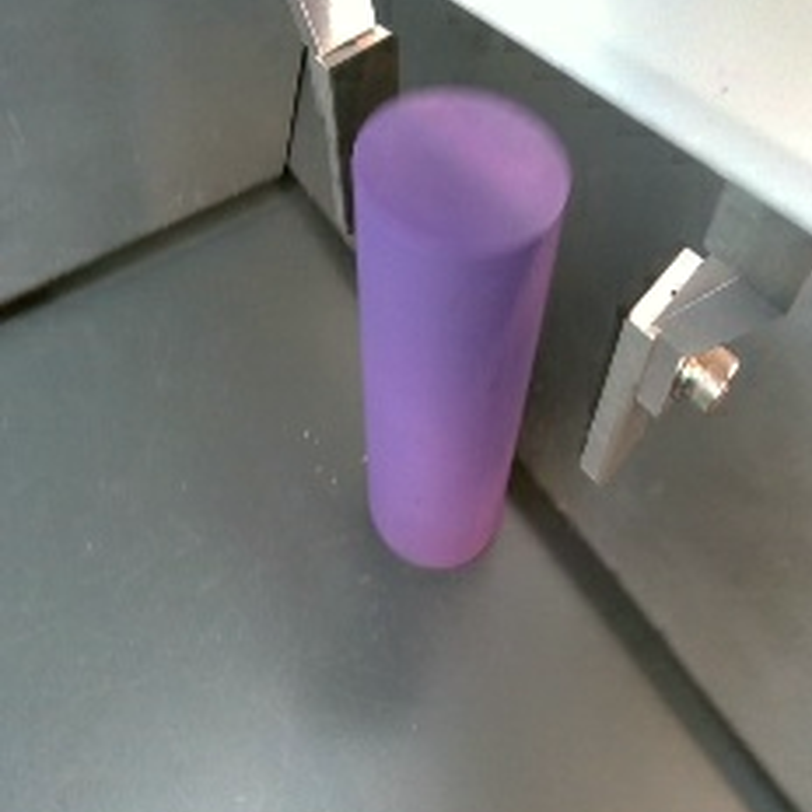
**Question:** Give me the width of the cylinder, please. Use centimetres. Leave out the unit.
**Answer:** 4.3

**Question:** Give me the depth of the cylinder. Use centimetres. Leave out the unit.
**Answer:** 12.0

